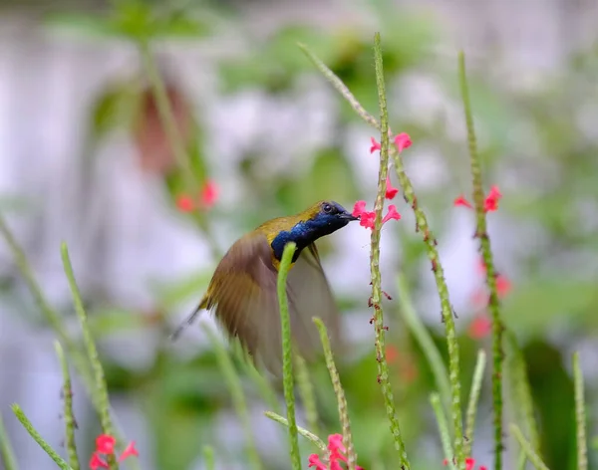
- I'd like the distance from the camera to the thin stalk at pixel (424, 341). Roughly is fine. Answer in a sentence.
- The distance from the camera to the thin stalk at pixel (424, 341) is 85 cm.
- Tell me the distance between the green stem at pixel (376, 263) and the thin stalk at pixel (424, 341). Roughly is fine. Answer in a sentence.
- The distance of the green stem at pixel (376, 263) from the thin stalk at pixel (424, 341) is about 22 cm.
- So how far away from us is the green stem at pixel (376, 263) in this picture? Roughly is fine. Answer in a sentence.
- The depth of the green stem at pixel (376, 263) is 64 cm.
